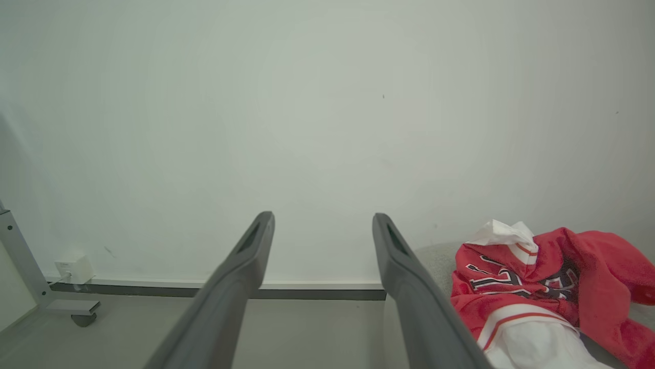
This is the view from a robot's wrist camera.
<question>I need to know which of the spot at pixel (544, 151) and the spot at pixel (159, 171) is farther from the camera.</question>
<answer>The spot at pixel (159, 171) is deeper.</answer>
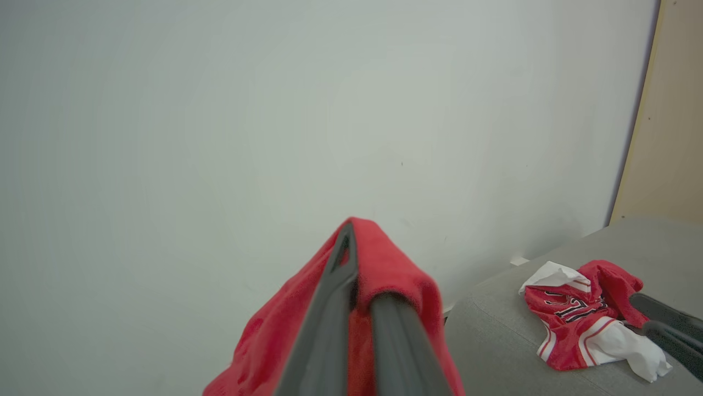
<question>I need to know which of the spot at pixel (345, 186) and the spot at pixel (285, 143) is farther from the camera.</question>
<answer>The spot at pixel (345, 186) is deeper.</answer>
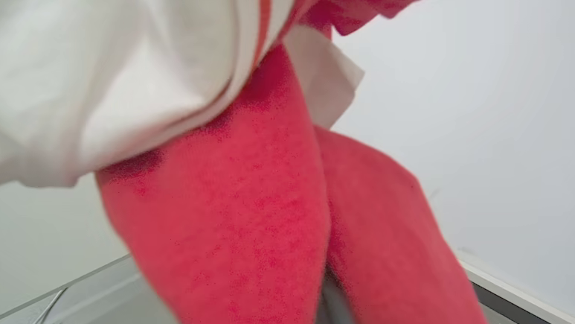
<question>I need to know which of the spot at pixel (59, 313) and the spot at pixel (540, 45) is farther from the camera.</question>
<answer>The spot at pixel (59, 313) is deeper.</answer>
